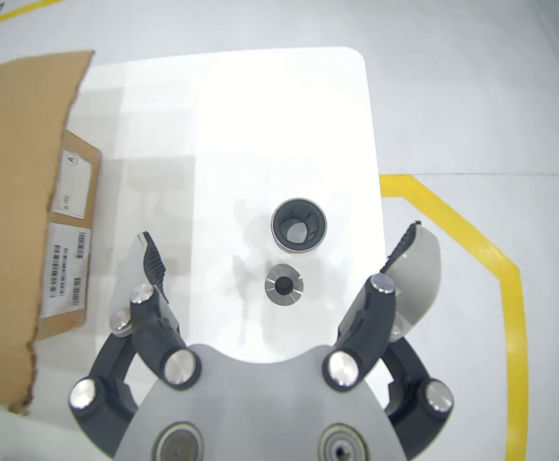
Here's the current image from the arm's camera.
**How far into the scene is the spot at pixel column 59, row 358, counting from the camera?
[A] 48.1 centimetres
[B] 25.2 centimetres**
B

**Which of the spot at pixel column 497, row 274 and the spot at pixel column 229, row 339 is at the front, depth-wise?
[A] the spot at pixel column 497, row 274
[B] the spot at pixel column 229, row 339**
B

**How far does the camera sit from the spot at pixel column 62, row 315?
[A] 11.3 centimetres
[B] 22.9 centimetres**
B

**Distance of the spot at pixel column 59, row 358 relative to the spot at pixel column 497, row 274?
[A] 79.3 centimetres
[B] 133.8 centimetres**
B

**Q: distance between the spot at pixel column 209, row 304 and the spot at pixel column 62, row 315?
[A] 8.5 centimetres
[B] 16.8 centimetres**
B

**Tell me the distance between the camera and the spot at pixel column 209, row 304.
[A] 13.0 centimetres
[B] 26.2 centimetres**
B

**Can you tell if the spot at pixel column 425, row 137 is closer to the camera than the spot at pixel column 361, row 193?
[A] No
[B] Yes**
A

